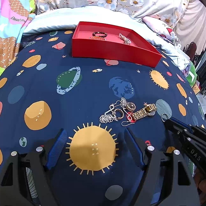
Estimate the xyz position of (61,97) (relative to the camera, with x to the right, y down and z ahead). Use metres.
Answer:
(-0.066, -0.008, 0.145)

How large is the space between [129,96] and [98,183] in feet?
0.485

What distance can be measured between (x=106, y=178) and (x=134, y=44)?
1.408 feet

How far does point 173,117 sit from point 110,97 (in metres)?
0.138

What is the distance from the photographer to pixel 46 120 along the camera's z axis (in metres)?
0.120

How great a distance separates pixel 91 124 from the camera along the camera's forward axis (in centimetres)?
13.3

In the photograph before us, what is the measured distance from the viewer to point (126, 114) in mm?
154

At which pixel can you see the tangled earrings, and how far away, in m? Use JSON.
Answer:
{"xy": [114, 111], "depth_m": 0.151}

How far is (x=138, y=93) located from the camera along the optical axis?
0.184 m

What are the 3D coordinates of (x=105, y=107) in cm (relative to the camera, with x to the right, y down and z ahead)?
(0.5, 0.7, 15.3)

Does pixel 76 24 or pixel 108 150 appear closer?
pixel 108 150

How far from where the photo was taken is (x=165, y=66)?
300 mm

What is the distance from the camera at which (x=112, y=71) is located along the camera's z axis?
203mm

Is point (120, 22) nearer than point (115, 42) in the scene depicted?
No

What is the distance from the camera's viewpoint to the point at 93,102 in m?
0.153

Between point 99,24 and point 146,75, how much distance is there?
300mm

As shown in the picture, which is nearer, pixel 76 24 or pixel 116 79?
pixel 116 79

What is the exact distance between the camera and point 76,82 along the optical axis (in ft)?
0.548
